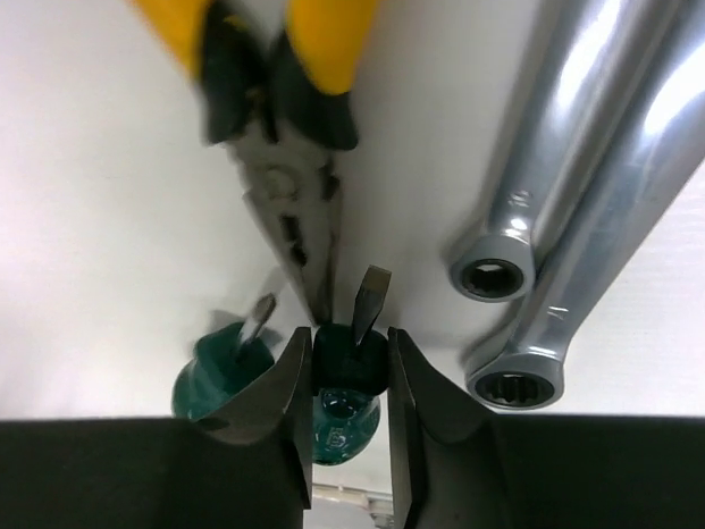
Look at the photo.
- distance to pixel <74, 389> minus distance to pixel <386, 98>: 0.18 meters
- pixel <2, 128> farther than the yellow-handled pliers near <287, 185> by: 0.02 meters
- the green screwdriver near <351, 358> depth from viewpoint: 0.13 meters
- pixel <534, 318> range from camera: 0.12 meters
